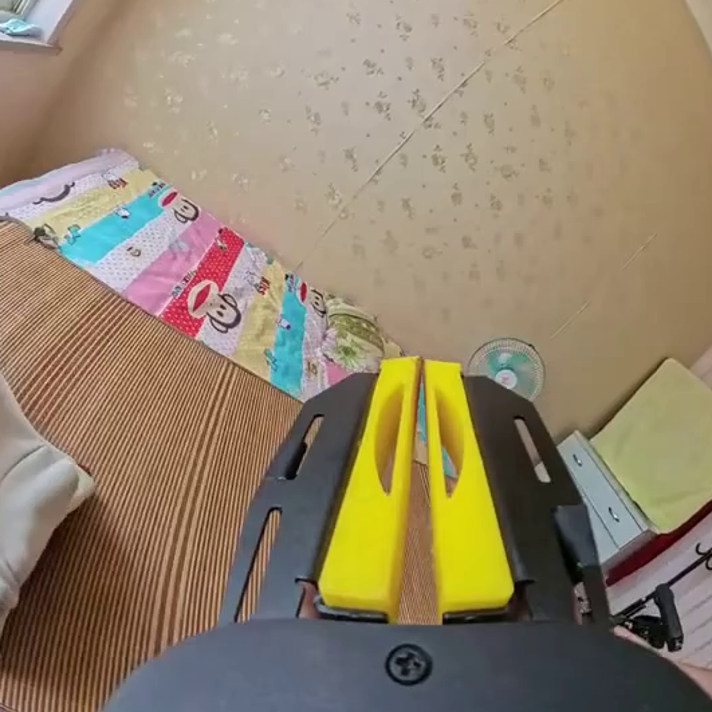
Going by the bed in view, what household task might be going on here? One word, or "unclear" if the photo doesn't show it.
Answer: Unclear
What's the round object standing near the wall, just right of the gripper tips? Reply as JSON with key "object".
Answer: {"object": "fan"}
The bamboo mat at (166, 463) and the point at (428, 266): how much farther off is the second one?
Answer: roughly 3.9 feet
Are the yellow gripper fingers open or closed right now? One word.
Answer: Closed
